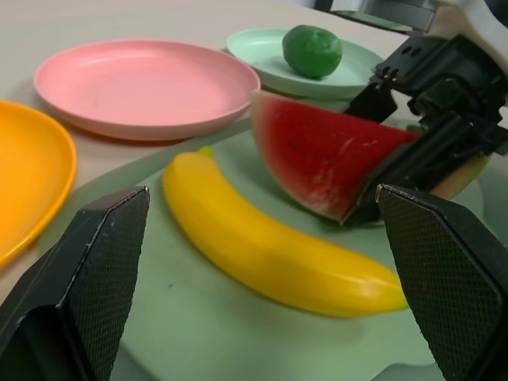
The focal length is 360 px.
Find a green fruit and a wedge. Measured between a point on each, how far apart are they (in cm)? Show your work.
Green fruit: at (311, 51), depth ≈ 37.7 cm
Wedge: at (322, 161), depth ≈ 19.0 cm
Gap in the image plane ≈ 12.6 cm
Depth gap = 37.7 − 19.0 = 18.7 cm
Straight-line distance = √(gap in the image plane² + depth gap²) = √(12.6² + 18.7²) = 22.5 cm
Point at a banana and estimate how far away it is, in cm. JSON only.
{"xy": [277, 251], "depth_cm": 15.8}
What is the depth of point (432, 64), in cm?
17.4
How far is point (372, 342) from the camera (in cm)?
14.9
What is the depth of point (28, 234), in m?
0.167
